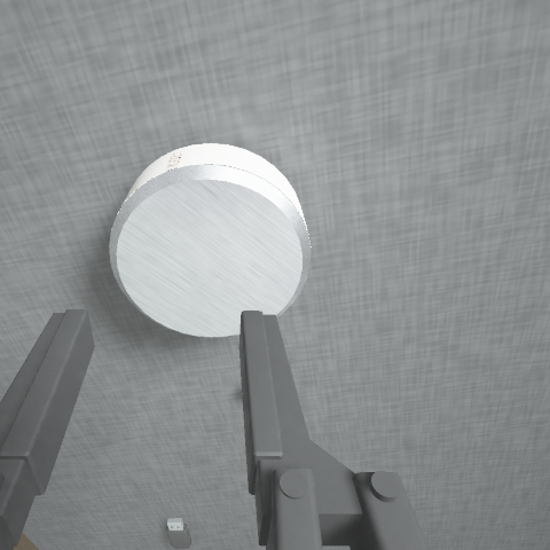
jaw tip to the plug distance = 32.1 centimetres
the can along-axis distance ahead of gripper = 6.3 centimetres
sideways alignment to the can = Right: 1.1 centimetres
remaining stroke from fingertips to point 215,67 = 9.7 centimetres
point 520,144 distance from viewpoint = 17.9 centimetres
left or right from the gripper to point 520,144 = Right
